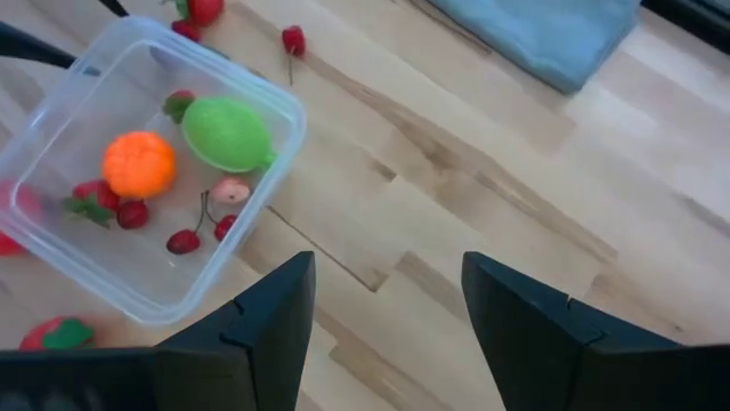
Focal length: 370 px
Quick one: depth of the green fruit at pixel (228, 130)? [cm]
About 26.4 centimeters
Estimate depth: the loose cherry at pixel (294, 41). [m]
About 0.322 meters
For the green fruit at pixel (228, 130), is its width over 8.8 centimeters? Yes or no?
No
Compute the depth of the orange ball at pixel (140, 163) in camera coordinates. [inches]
About 10.6 inches
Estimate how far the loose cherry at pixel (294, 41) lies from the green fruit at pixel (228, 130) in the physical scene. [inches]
About 4.4 inches
